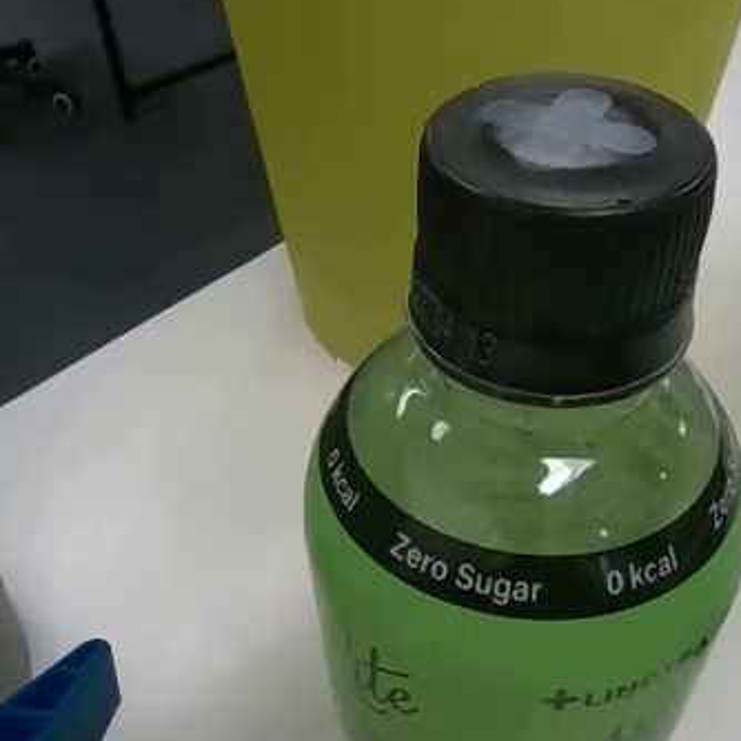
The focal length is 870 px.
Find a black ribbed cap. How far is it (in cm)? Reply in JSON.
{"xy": [538, 236], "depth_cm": 7.9}
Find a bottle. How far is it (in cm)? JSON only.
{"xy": [520, 551], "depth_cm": 9.8}
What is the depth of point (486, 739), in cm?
11.4
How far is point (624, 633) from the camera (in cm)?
10.1
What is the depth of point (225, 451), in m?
0.334
